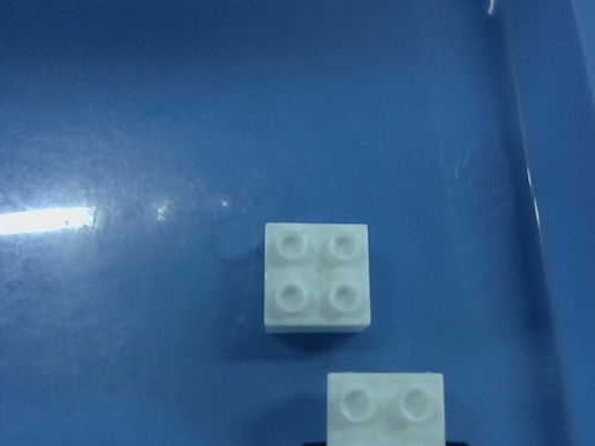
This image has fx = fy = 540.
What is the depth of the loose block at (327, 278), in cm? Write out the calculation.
Physical span ≈ 3.1 cm
Opposite edges: (265, 278), (369, 278)
Span in the image = 369 - 265 = 104 px
Depth = focal length · physical span / span in the image = 540 · 3.1 / 104 = 16.1 cm
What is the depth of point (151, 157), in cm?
18.6
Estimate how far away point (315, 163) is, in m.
0.19
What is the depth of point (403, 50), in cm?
20.5
